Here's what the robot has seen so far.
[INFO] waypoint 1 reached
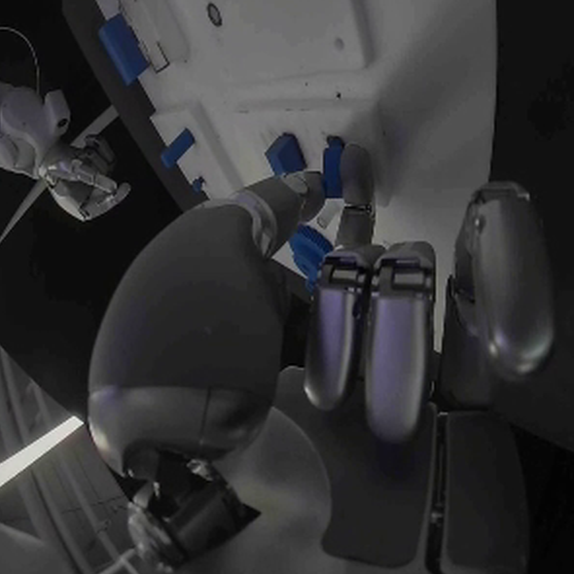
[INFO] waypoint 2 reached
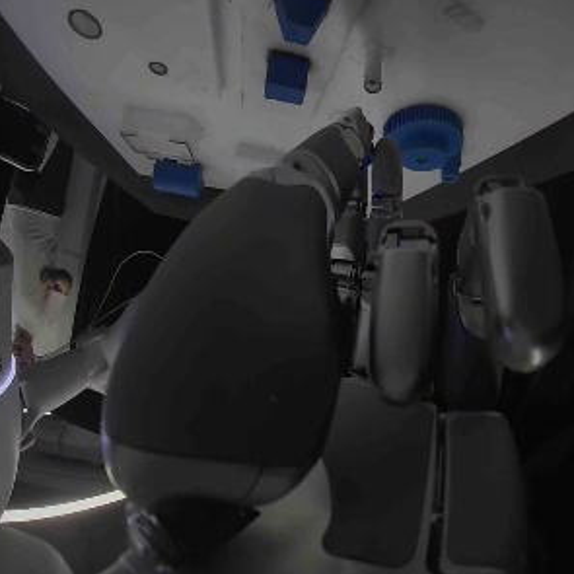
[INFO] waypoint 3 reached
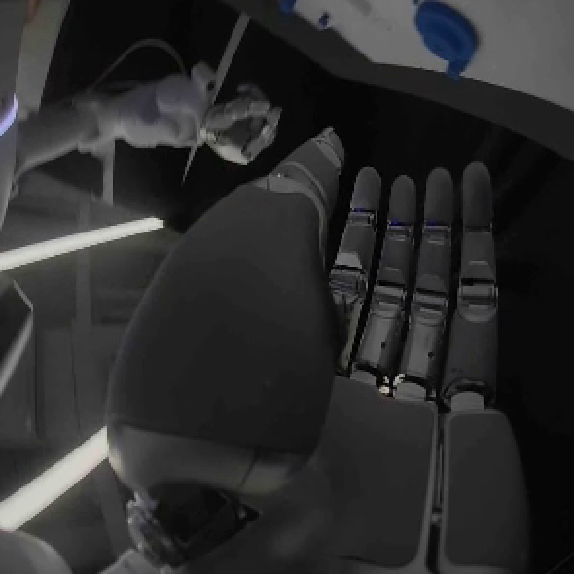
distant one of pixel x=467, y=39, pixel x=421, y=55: Pixel x=421, y=55.
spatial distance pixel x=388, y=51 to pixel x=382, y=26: 0.066 metres.
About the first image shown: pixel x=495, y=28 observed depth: 0.049 metres.
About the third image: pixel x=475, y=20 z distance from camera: 0.123 metres.
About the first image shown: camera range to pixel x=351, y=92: 0.107 metres.
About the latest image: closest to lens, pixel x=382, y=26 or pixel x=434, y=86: Pixel x=382, y=26.
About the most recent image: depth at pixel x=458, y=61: 0.174 metres.
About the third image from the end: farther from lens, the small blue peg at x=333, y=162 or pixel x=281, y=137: Pixel x=281, y=137.
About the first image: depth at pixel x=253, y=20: 0.100 metres.
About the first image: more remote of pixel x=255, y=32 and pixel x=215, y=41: Pixel x=215, y=41.
